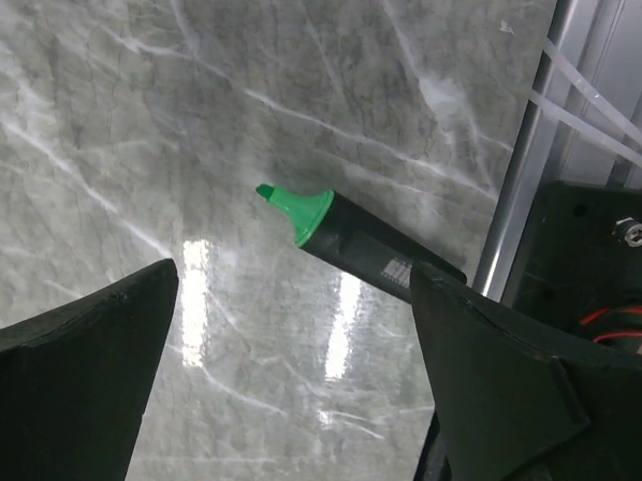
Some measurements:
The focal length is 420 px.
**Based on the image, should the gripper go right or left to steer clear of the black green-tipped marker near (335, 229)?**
Left.

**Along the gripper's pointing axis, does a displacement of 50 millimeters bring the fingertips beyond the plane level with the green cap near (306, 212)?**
Yes.

